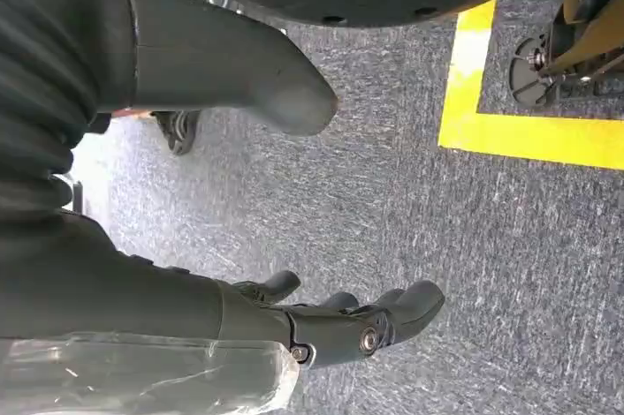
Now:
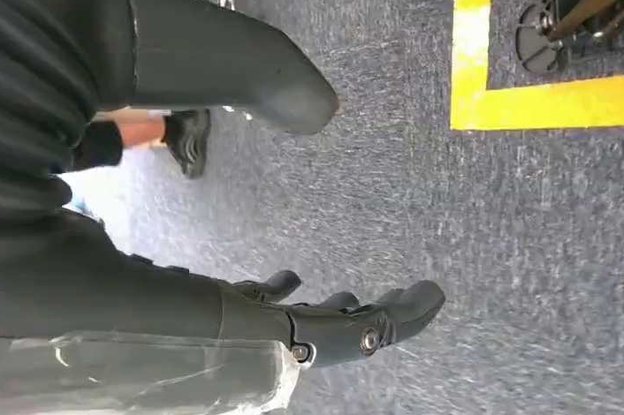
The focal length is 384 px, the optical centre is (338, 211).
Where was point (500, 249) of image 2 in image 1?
[469, 268]
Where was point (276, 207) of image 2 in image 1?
[258, 196]
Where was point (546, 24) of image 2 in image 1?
[539, 60]
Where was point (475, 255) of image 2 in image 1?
[445, 270]
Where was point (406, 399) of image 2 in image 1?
[362, 400]
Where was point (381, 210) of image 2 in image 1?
[361, 214]
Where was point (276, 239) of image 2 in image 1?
[254, 228]
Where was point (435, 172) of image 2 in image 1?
[417, 185]
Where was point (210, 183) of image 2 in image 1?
[196, 162]
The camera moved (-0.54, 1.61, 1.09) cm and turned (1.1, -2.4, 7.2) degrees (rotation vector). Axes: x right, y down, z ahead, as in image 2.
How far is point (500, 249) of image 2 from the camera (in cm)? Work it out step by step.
Same point in image 1: (469, 268)
Lens distortion: small
Without the rotation = (469, 268) rotated by (-1.1, 2.4, -7.2) degrees = (494, 258)
Parallax in y = 258 - 249 = 9 px, too small to triangulate
Estimated depth ≈ 63.6 cm
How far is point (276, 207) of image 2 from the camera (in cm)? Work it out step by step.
Same point in image 1: (258, 196)
Lens distortion: small
Without the rotation = (258, 196) rotated by (-1.1, 2.4, -7.2) degrees = (274, 213)
Parallax in y = 213 - 207 = 6 px, too small to triangulate
Estimated depth ≈ 109.7 cm
